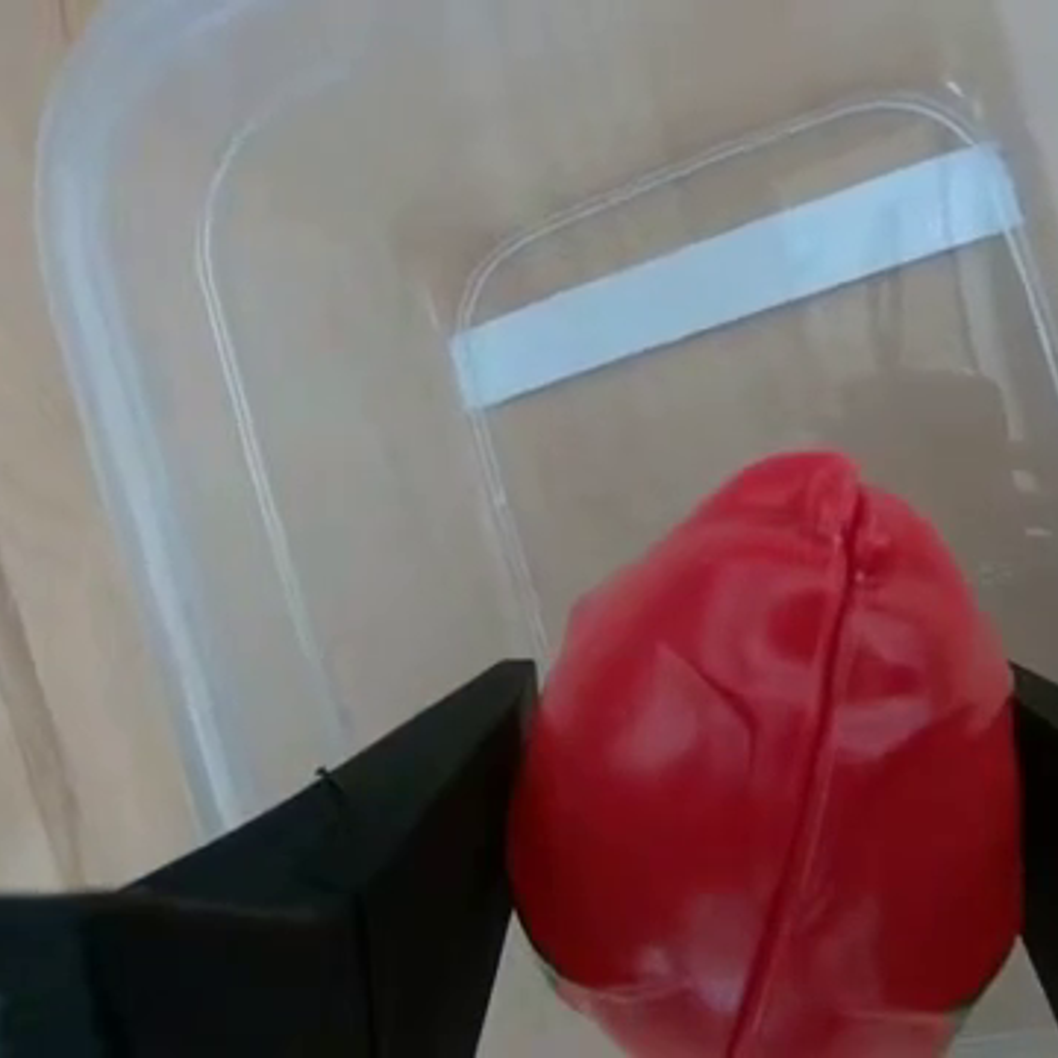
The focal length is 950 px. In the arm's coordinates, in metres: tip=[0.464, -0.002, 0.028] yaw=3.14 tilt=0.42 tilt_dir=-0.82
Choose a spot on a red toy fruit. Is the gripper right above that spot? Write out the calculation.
Red toy fruit: pixel (771, 736)
Going straight down, the gripper lands at: (745, 695)
Error right in the picture ≈ 0.010 m
Error up in the picture ≈ 0.006 m, ignoring height (the point only appears below the landing spot because of the viewpoint)
Picture right, in the arm's axes = (cos(yaw), sin(yaw)) = (cos(3.14), sin(3.14)) = (-1.000, 0.002)
Picture up, in the arm's axes = (-sin(yaw), cos(yaw)) = (-0.002, -1.000)
Move = error right × picture right + error up × picture up = 0.010 × (-1.000, 0.002) + 0.006 × (-0.002, -1.000) = (-0.010, -0.006) m
New position = tip + move = (0.464, -0.002) + (-0.010, -0.006) = (0.454, -0.008) m
Length of the move = √((-0.010)² + (-0.006)²) = 0.012 m
Lined up (within 0.02 m)? 0.012 < 0.02, so yes
